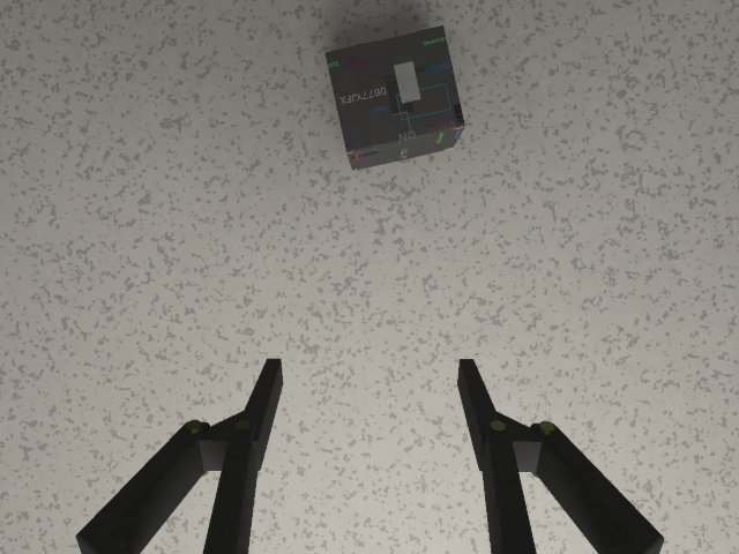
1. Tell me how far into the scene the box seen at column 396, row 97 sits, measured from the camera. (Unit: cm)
29.5 cm
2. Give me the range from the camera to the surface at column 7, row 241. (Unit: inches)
14.2 in
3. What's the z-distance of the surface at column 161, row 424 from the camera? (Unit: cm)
35.9 cm
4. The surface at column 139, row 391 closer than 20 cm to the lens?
nope
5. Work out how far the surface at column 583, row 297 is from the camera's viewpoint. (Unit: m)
0.349 m
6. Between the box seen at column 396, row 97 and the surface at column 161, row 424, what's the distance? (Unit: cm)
27.6 cm
